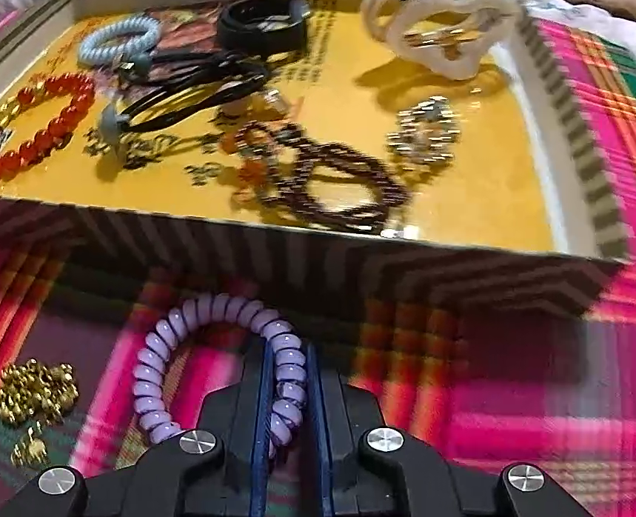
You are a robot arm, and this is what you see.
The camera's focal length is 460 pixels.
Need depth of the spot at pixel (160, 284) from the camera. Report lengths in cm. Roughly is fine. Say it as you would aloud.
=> Fifteen centimetres.
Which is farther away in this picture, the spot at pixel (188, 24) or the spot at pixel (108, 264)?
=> The spot at pixel (188, 24).
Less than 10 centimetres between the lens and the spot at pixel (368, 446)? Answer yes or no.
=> Yes.
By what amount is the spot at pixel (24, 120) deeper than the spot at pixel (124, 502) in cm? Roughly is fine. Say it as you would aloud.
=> Fourteen centimetres.
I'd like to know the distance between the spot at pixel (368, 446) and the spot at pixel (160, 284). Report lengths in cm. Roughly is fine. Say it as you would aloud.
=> Ten centimetres.
